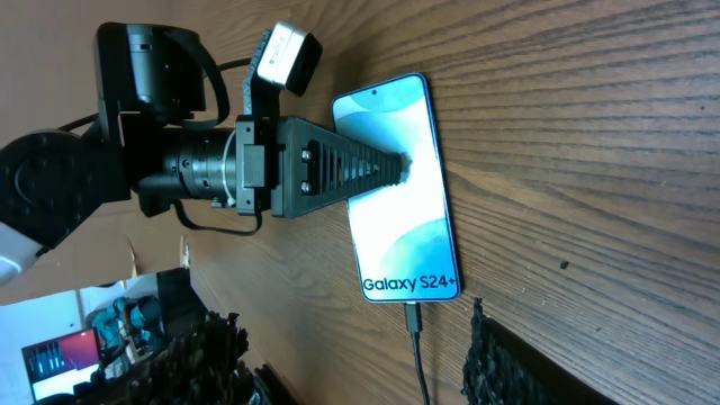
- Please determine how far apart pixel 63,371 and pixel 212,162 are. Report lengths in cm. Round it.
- About 246 cm, straight-line.
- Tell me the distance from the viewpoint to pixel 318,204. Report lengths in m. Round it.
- Somewhere near 0.24 m.
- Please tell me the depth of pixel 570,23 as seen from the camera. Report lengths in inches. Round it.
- Estimated at 7 in.
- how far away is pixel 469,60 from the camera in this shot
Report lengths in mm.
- Estimated at 225 mm.
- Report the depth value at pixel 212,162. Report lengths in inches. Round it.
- It's roughly 10 in from the lens.
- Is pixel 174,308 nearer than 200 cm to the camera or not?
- No.
